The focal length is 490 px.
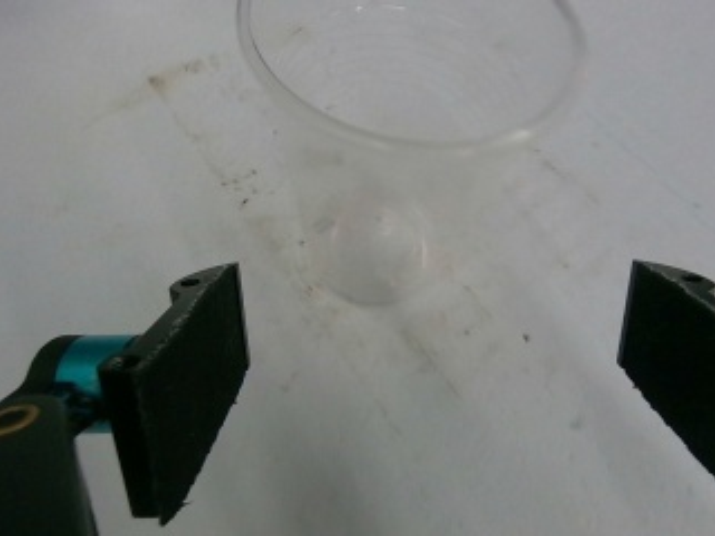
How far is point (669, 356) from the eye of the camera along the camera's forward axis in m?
0.082

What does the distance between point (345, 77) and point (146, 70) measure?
0.276 ft

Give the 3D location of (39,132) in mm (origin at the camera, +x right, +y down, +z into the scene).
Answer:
(-121, -52, 190)

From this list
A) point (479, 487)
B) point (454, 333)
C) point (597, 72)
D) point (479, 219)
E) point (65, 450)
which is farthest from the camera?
point (597, 72)

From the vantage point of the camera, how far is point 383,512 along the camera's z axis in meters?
0.141

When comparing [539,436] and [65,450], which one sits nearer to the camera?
[65,450]

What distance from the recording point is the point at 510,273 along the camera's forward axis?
17.9cm

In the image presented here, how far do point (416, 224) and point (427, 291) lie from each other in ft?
0.092

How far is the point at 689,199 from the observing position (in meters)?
0.203

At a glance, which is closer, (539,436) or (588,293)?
(539,436)

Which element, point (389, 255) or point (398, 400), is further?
point (389, 255)

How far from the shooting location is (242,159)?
19.2 centimetres

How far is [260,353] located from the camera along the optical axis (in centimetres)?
15.9

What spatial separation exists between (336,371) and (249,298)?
0.128ft

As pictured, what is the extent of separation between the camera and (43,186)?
7.09 inches

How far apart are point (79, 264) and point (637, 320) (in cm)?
16.7

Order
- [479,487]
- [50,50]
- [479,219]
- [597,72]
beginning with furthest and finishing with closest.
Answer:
[597,72]
[50,50]
[479,219]
[479,487]

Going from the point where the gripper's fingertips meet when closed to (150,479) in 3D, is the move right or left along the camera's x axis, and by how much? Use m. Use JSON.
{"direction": "left", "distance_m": 0.042}

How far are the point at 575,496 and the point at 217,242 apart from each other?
14.4cm

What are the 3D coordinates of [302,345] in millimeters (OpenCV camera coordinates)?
(-18, 25, 161)

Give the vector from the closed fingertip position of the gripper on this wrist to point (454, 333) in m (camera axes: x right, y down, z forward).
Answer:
(0.019, 0.016, 0.055)

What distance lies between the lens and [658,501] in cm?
14.7

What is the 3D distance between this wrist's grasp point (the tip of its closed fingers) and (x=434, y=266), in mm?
68

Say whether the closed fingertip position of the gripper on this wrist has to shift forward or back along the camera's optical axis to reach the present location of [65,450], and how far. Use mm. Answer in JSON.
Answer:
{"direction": "back", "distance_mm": 58}

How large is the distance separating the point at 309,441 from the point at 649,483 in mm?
108

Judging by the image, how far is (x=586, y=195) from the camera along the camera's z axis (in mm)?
198

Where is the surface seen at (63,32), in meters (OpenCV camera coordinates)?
(-0.127, -0.102, 0.215)
